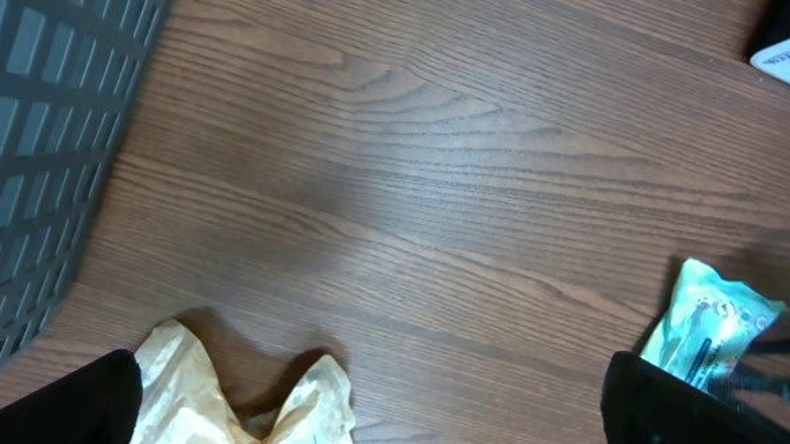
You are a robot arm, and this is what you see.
1. Homework: in the wrist camera image, how far above or below the gripper axis is the grey basket at 43,39? A rough figure will do.
6 cm up
2. Advance the TCP 40 cm along its approach direction: would it remain short of the green packet at 719,315?
No
3. how far do I still have to push forward to be even with the grey basket at 43,39
A rough figure will do.
13 cm
4. L/R offset to the grey basket at 43,39 from the tips? A rough figure will do.
14 cm to the left
5. Which way must you shift to be aligned with the green packet at 719,315: left or right?
Right
